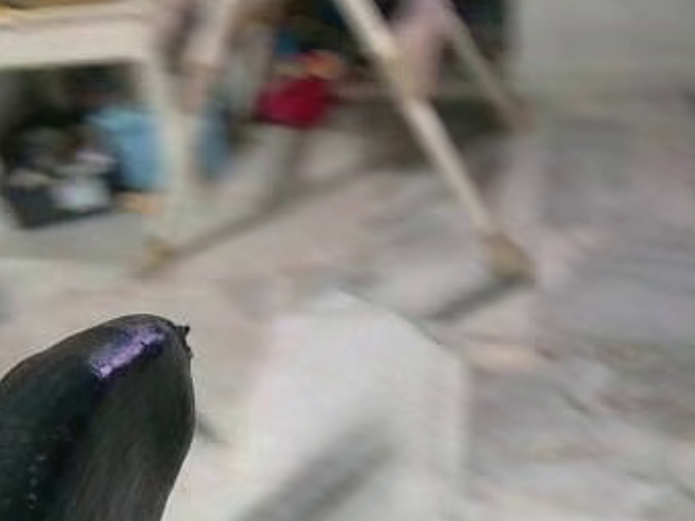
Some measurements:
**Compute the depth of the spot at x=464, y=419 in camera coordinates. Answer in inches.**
43.7 inches

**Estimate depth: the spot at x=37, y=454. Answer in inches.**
2.7 inches

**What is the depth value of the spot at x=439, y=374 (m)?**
1.186 meters

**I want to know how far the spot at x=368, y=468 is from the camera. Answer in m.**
1.065 meters

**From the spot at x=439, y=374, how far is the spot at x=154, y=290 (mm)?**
534 millimeters

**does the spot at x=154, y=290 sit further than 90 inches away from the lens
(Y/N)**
N

